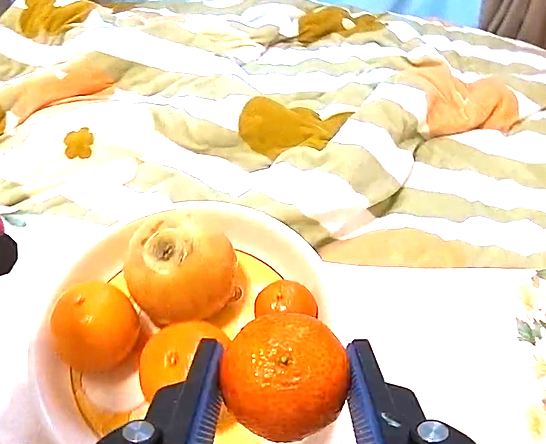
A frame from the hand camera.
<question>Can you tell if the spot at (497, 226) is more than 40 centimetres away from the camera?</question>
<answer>yes</answer>
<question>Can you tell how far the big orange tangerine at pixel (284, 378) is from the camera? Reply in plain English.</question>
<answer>From where the picture was taken, the big orange tangerine at pixel (284, 378) is about 9.3 centimetres away.</answer>
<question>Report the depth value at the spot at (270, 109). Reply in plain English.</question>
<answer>The spot at (270, 109) appears at a camera distance of 66.5 centimetres.</answer>
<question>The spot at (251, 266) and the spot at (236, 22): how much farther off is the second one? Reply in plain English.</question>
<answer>From the camera, the spot at (236, 22) is more distant than the spot at (251, 266) by 65.5 centimetres.</answer>
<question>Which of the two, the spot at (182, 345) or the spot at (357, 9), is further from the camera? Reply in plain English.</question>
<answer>Of the spot at (182, 345) and the spot at (357, 9), the one sitting further away is the spot at (357, 9).</answer>
